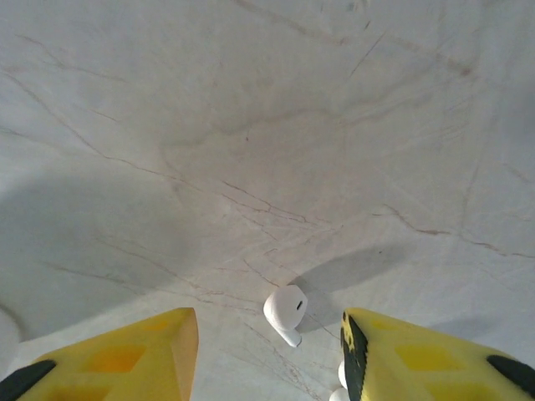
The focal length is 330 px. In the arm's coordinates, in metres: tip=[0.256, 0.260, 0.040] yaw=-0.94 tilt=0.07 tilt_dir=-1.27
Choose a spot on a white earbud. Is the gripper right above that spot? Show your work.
White earbud: at (285, 307)
Going straight down, the gripper lands at: (262, 260)
Offset right in the picture ≈ 0.008 m
Offset up in the picture ≈ -0.019 m
Picture right, in the arm's axes = (cos(yaw), sin(yaw)) = (cos(-0.94), sin(-0.94)) = (0.590, -0.808)
Picture up, in the arm's axes = (-sin(yaw), cos(yaw)) = (0.808, 0.590)
Move = offset right × picture right + offset up × picture up = 0.008 × (0.590, -0.808) + (-0.019) × (0.808, 0.590) = (-0.011, -0.018) m
Goal = tip + move = (0.256, 0.260) + (-0.011, -0.018) = (0.245, 0.242) m
Length of the move = √((-0.011)² + (-0.018)²) = 0.021 m
Lined up (within 0.02 m)? 0.021 ≥ 0.02, so no
